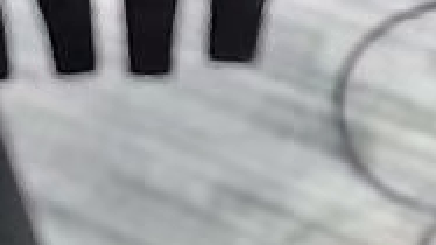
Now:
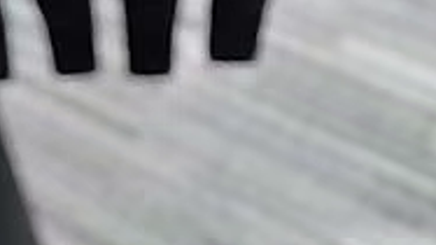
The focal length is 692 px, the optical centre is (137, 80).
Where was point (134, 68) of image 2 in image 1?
on the gripper
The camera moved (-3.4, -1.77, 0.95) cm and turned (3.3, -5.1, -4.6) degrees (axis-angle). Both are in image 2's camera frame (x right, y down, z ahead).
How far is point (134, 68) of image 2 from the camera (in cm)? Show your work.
Same point in image 1: it moves with the camera, so can't triangulate
Depth ≈ 11.9 cm
